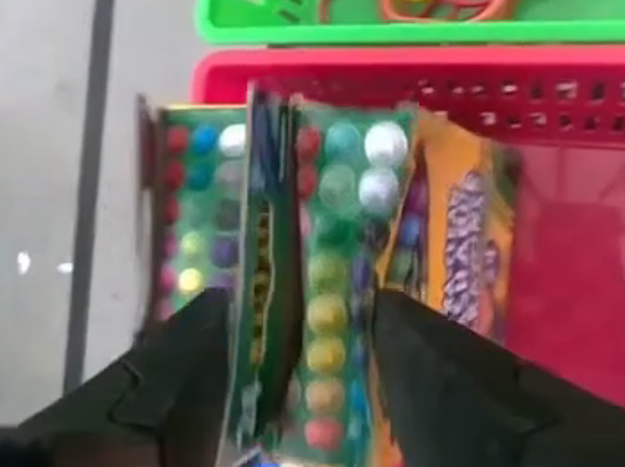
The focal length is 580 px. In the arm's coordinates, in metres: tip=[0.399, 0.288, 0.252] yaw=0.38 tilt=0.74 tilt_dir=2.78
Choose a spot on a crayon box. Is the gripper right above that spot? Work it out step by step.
Crayon box: pixel (319, 274)
Going straight down, the gripper lands at: (311, 318)
Error right in the picture ~ 0.002 m
Error up in the picture ~ 0.008 m
Picture right, in the arm's axes = (cos(yaw), sin(yaw)) = (cos(0.38), sin(0.38)) = (0.929, 0.371)
Picture up, in the arm's axes = (-sin(yaw), cos(yaw)) = (-0.371, 0.929)
Move = error right * picture right + error up * picture up = 0.002 * (0.929, 0.371) + 0.008 * (-0.371, 0.929) = (-0.001, 0.008) m
Goal = tip + move = (0.399, 0.288) + (-0.001, 0.008) = (0.398, 0.296) m
Length of the move = sqrt((-0.001)**2 + 0.008**2) = 0.008 m
Lined up (within 0.02 m)? 0.008 < 0.02, so yes
